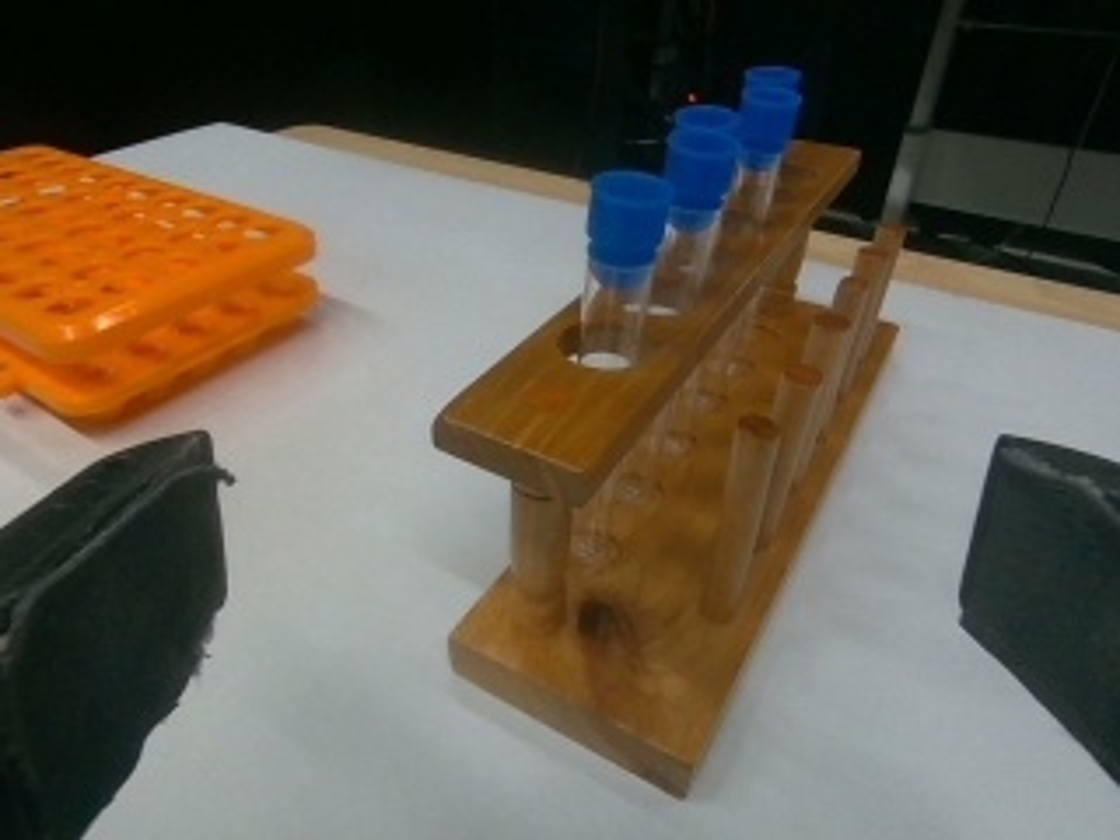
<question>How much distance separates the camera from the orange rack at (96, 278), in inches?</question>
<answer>11.9 inches</answer>
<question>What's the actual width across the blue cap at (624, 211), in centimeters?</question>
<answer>1.4 centimeters</answer>
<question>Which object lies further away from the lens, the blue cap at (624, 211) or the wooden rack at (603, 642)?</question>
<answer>the wooden rack</answer>
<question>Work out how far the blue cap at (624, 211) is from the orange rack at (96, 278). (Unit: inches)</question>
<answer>9.7 inches</answer>
